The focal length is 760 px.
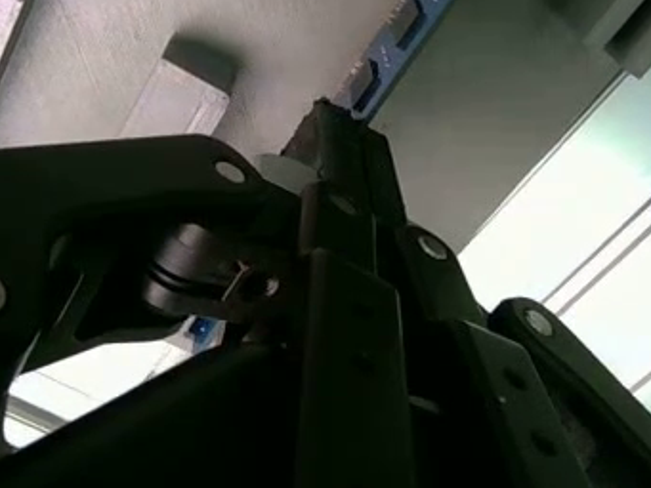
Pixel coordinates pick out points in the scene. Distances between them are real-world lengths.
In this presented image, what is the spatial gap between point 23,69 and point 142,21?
3.0 cm

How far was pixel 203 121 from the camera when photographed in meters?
0.164

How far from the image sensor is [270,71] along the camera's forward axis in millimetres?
170

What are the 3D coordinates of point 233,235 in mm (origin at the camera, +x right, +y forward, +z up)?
(-13, 108, 1)

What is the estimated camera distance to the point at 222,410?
0.078m

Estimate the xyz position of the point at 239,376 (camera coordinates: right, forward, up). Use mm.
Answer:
(-9, 83, -14)

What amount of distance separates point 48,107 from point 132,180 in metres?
0.087

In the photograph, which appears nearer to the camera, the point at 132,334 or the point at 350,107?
the point at 132,334

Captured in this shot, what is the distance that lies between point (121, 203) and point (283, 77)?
0.084m

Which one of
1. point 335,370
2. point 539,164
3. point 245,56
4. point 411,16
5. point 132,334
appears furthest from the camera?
point 539,164

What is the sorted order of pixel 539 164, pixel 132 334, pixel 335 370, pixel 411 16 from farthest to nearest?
1. pixel 539 164
2. pixel 411 16
3. pixel 132 334
4. pixel 335 370

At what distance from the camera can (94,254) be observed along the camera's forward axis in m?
0.096

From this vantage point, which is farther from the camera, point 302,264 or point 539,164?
point 539,164

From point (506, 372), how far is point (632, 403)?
0.090 ft

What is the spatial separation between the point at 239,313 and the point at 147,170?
0.023 meters

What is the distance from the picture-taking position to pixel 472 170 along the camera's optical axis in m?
0.186

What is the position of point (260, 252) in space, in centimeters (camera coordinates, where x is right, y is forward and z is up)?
(-0.9, 10.9, -0.1)

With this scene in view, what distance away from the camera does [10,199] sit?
8.5 centimetres

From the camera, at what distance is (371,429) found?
2.97 inches

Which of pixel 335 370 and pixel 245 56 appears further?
pixel 245 56

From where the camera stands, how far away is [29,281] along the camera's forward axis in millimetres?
77

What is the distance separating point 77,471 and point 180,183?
0.049m

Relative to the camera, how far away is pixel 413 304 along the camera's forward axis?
10.9 cm
